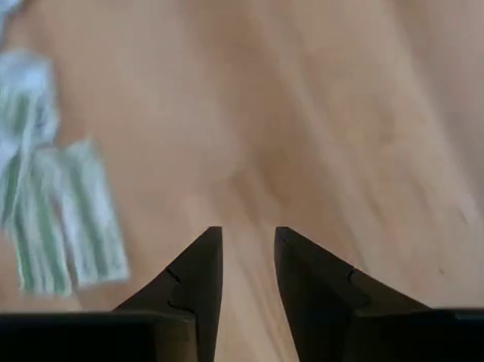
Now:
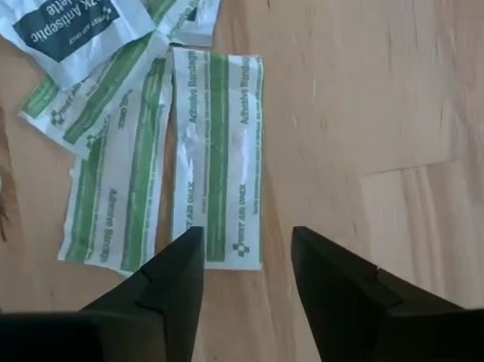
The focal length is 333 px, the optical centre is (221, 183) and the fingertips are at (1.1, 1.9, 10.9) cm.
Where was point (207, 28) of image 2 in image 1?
[50, 134]
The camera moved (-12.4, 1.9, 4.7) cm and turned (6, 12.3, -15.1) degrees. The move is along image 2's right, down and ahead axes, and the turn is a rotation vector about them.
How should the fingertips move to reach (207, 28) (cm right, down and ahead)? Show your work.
In image 1: (50, 134)
Lens distortion: small
Corrected for the turn = (50, 134) rotated by (-6, -12.3, 15.1) degrees = (-30, 106)
Shift in x = -30 - 207 = -237 px
Pixels from centre = -30 - 221 = -251 px
Depth = (focal length * move right - pixels from centre * move ahead) / shift = (333 * (-12.4) - (-251) * 4.7) / (-237) = (-4129.2 - (-1179.7)) / (-237) = -2949.5 / (-237) = 12.4 cm
Right of the camera = (x - centre x) * depth / focal length = (207 - 221) * 12.4 / 333 = -0.5 cm
Down from the camera = (y - centre y) * depth / focal length = (28 - 183) * 12.4 / 333 = -5.8 cm
Offset = (right, down, depth) - fingertips = (-0.5, -5.8, 12.4) - (1.1, 1.9, 10.9) = (-1.6, -7.7, 1.5) cm
Would the fingertips close on that exact spot? no
